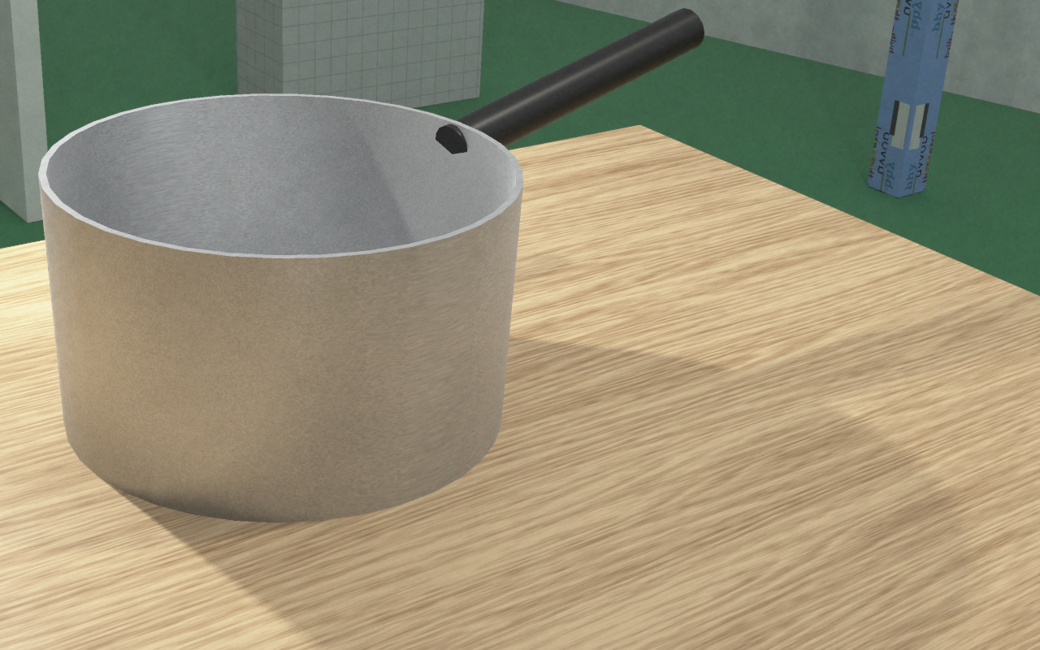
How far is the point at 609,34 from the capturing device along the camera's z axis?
413.8 centimetres

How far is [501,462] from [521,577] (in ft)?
0.282

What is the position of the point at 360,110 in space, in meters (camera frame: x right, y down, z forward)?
(-0.076, -0.102, 0.754)

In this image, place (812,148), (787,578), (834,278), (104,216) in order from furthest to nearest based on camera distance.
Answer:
(812,148)
(834,278)
(104,216)
(787,578)

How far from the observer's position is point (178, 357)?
60.0 cm

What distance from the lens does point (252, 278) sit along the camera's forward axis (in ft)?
1.905

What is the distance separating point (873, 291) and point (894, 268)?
0.130ft

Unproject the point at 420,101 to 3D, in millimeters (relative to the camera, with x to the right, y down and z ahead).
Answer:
(-217, -487, 3467)

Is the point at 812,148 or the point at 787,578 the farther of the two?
the point at 812,148

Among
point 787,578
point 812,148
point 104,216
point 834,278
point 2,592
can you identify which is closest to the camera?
point 2,592

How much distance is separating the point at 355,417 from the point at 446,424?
46 millimetres

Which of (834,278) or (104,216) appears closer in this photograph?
(104,216)

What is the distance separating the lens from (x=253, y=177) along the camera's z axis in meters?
0.766

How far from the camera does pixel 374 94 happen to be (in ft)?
11.104

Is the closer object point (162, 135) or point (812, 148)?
point (162, 135)

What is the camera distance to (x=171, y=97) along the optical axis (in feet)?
11.292

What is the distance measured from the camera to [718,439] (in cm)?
71.2

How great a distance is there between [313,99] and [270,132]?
0.086 ft

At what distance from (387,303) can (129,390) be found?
0.108m

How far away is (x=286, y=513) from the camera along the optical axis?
0.627m

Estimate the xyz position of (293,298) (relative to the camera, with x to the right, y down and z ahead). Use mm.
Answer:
(-83, -10, 586)

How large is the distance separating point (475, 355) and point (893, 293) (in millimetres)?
319

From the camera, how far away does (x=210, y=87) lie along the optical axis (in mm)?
3522
